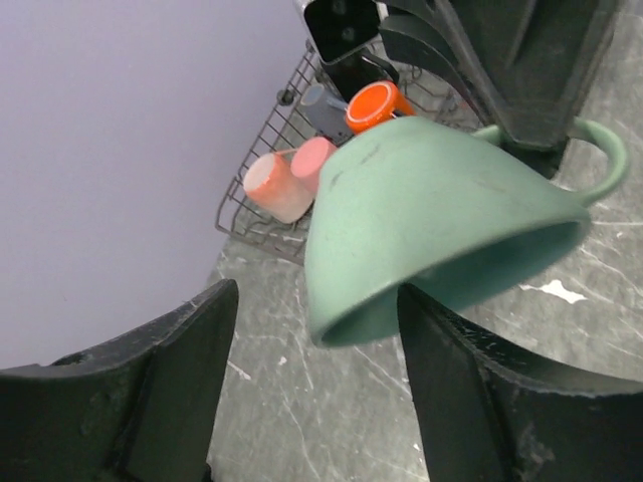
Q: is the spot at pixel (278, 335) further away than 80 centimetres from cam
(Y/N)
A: N
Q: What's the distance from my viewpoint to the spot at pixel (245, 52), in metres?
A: 0.739 metres
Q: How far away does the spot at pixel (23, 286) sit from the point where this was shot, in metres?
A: 0.552 metres
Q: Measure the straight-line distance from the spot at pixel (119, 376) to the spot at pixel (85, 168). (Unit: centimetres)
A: 61.9 centimetres
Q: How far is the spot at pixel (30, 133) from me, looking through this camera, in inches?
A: 20.9 inches
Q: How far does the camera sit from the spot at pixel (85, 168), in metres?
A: 0.583 metres
